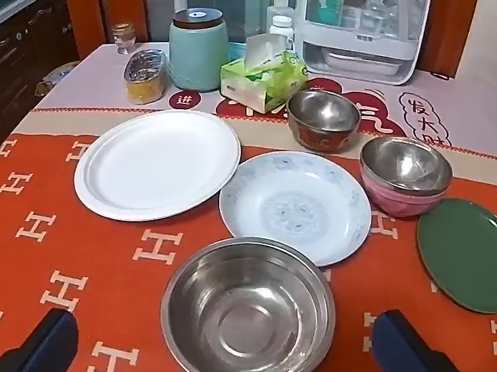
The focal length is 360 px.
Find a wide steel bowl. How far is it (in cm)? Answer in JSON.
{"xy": [247, 313], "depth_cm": 34.8}
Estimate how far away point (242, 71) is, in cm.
55.6
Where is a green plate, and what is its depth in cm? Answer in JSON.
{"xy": [470, 263], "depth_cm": 36.5}
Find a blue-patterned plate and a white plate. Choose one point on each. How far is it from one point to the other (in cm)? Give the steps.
Blue-patterned plate: pixel (295, 207), depth ≈ 43.2 cm
White plate: pixel (158, 165), depth ≈ 49.2 cm
Gap in the image plane ≈ 18.9 cm
Depth gap = 49.2 - 43.2 = 6.0 cm
Total distance = √(gap in the image plane² + depth gap²) = √(18.9² + 6.0²) = 19.8 cm
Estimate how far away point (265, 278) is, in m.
0.355
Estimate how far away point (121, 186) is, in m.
0.467
